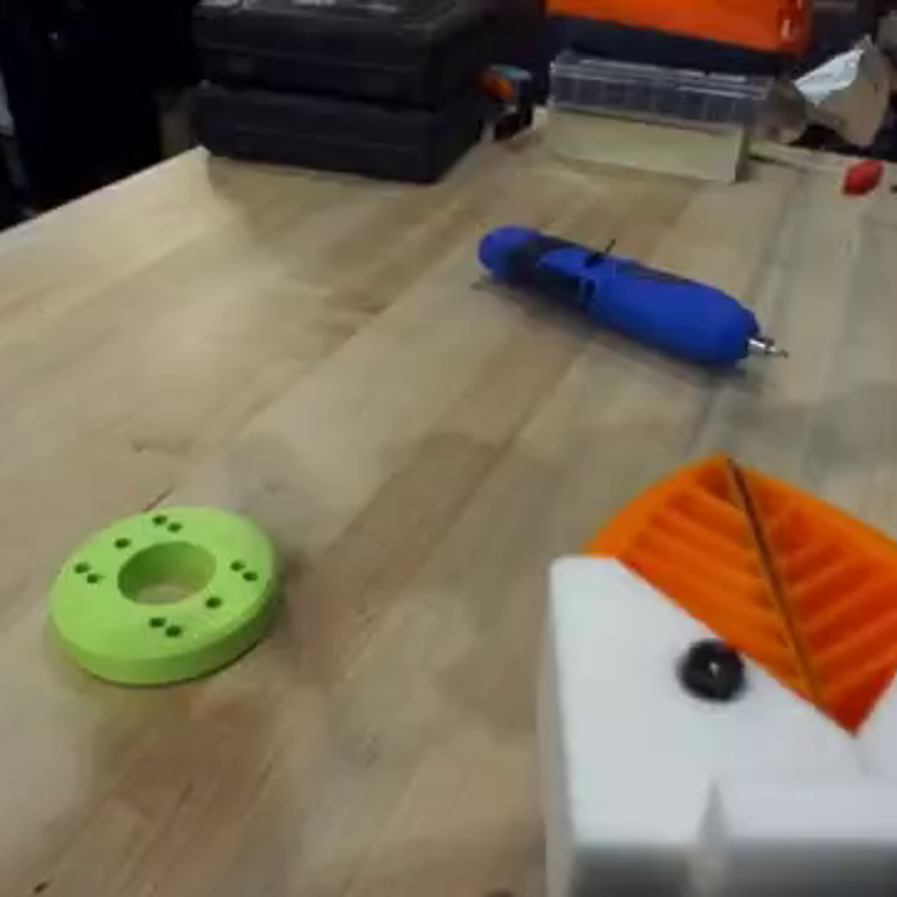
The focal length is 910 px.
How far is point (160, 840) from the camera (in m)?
0.298
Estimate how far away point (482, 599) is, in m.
0.394
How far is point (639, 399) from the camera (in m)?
0.531
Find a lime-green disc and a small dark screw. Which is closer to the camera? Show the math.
Lime-green disc: pixel (163, 589), depth ~ 38.6 cm
Small dark screw: pixel (711, 673), depth ~ 13.4 cm
Compare the depths: 13.4 < 38.6
Answer: small dark screw
